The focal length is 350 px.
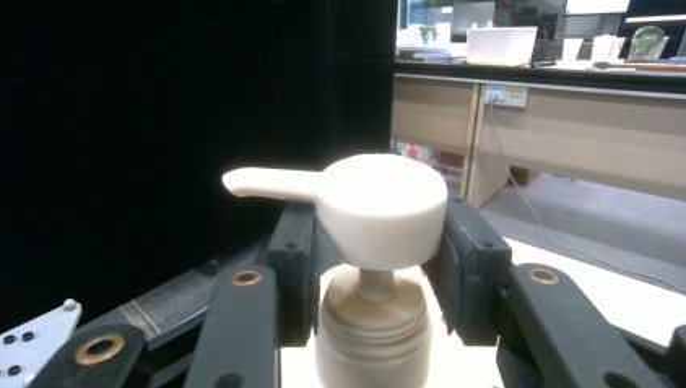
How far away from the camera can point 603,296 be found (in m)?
0.40

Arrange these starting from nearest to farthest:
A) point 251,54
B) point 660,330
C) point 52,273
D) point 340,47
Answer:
point 660,330 → point 52,273 → point 251,54 → point 340,47

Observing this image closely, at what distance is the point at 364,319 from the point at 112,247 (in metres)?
1.20

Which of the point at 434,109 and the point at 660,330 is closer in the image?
the point at 660,330

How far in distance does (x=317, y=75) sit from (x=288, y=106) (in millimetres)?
164

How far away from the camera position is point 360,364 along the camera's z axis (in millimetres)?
87

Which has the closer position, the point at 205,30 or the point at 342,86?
the point at 205,30

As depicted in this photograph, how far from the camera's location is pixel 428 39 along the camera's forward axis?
181.4cm

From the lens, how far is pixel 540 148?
4.798ft

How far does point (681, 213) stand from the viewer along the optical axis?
5.808ft

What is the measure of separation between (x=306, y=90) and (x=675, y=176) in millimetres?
1346

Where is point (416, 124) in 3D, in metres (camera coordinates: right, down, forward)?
(0.378, -0.357, 1.806)

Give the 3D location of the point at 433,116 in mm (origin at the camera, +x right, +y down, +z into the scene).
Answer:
(441, -381, 1727)

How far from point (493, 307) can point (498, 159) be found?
66.10 inches

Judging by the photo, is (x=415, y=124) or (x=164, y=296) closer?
(x=164, y=296)

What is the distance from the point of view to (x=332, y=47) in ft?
4.24

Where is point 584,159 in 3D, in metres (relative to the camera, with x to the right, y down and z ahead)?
(0.943, -0.133, 1.372)

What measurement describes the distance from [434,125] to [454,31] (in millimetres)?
3612

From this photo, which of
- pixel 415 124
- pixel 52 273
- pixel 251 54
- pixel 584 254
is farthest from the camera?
pixel 415 124

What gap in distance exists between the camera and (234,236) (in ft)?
4.57

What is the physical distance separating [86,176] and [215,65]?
48.4cm

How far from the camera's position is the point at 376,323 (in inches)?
3.45

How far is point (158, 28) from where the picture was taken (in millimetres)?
954
